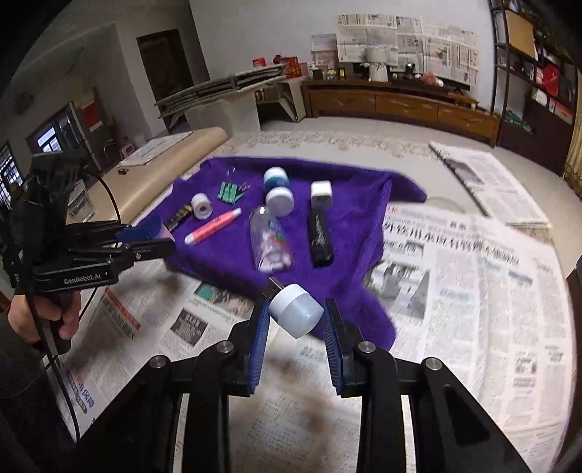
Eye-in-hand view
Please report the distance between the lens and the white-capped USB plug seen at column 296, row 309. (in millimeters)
approx. 109 millimeters
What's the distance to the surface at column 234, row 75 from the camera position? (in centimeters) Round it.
approx. 98 centimeters
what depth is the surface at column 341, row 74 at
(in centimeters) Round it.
approx. 151 centimeters
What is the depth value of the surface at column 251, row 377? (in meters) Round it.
approx. 0.07 meters
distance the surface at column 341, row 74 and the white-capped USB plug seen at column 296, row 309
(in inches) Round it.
approx. 84 inches
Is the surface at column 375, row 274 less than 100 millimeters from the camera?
no
